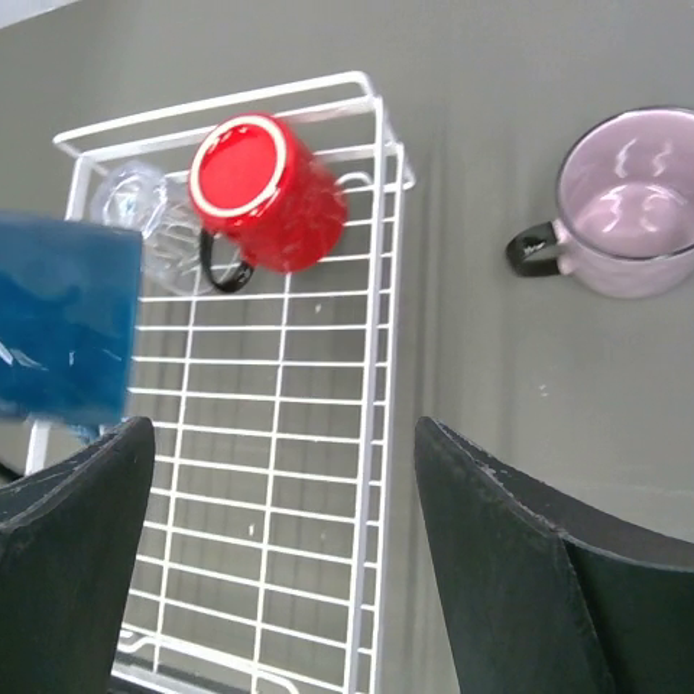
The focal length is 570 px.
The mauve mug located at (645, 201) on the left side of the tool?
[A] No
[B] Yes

A

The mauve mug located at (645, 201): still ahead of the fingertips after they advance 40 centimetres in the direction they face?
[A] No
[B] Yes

A

